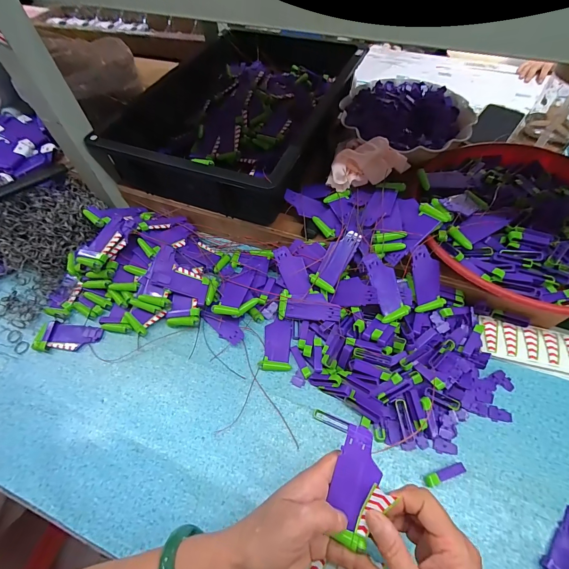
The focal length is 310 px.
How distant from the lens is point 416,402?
1.218 feet

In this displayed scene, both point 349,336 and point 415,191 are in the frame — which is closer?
point 349,336

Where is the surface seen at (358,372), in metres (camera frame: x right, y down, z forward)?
(0.090, 0.107, 0.380)

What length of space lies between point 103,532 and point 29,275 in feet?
1.237

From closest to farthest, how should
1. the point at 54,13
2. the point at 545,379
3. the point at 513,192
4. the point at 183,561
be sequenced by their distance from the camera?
the point at 183,561, the point at 545,379, the point at 513,192, the point at 54,13

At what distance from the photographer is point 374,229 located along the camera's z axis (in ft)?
1.386

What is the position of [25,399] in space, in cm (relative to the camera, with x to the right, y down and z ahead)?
(-34.2, 15.2, 41.3)

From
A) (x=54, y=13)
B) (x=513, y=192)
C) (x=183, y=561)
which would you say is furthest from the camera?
(x=54, y=13)

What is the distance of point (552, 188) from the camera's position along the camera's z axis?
1.552ft

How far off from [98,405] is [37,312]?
0.189 metres

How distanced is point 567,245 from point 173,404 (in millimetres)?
544

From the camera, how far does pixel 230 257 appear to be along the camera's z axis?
20.03 inches

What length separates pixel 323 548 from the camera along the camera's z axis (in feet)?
0.873

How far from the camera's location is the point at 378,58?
907mm

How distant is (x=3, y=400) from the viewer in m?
0.414

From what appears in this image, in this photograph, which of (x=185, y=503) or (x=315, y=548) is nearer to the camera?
(x=315, y=548)

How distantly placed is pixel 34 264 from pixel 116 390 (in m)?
0.247

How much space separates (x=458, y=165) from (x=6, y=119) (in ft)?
2.705

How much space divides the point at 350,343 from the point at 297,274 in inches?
4.87

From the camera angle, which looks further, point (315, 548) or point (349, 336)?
point (349, 336)

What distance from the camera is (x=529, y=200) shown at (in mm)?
448

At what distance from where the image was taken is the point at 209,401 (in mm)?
403

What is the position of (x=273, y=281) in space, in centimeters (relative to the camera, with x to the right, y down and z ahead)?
(-1.7, -0.4, 46.7)
